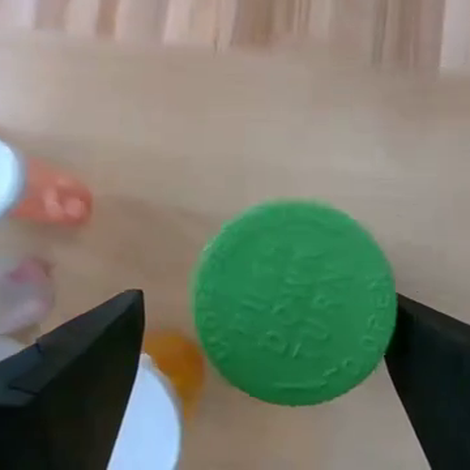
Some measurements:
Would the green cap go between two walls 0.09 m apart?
Yes
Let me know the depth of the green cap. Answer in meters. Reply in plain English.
From the lens, the green cap is about 0.079 m away.
